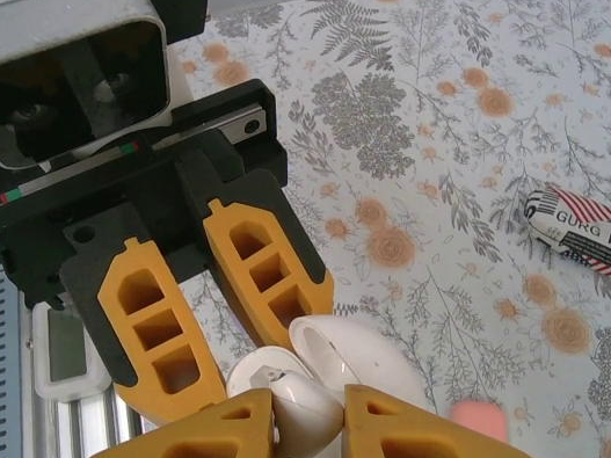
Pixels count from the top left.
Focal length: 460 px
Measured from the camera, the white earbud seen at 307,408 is 0.085 meters away.
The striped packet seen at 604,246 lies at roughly 0.404 meters from the camera.
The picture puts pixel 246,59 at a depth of 0.559 meters.
